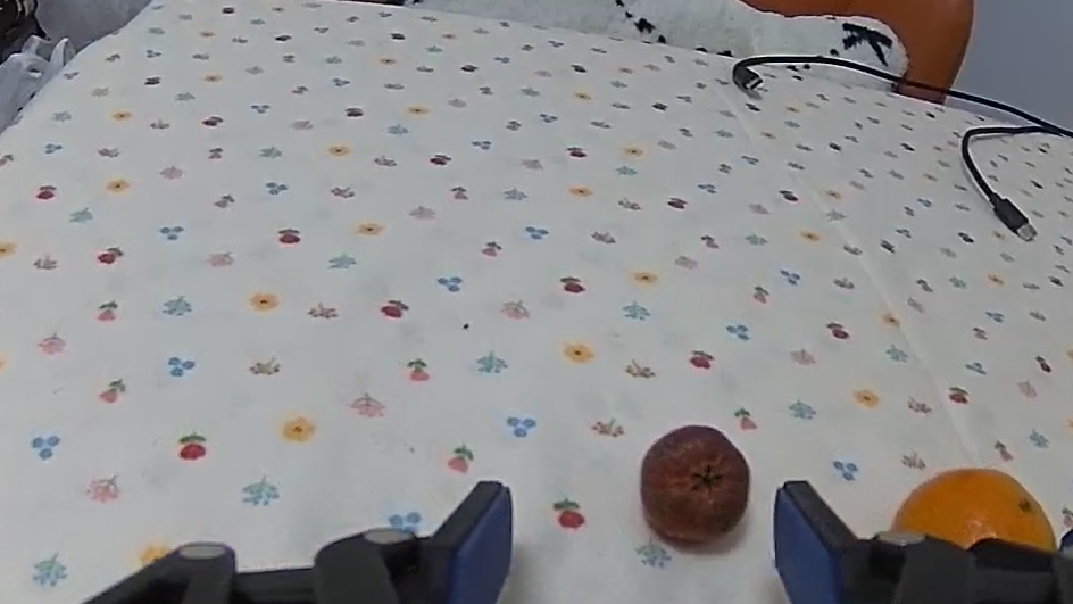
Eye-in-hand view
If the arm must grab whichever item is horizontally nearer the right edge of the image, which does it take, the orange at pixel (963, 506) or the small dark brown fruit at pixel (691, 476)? the orange
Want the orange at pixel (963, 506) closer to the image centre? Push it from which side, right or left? right
